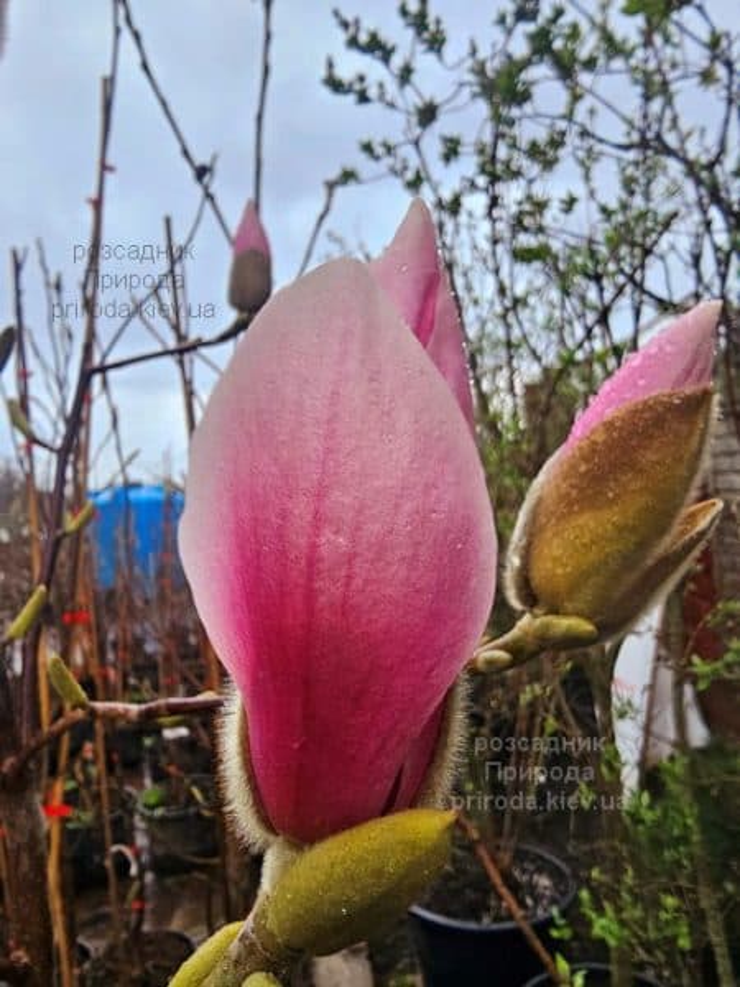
[INFO] the small magnolia bud at (357,880) span: 3 centimeters
[INFO] depth at the unopened magnolia bud at (614,512): 21 centimeters
[INFO] measured distance the unopened magnolia bud at (614,512) to the small magnolia bud at (357,880): 7 centimeters
[INFO] lens-to-small magnolia bud at (357,880) distance: 19 centimeters
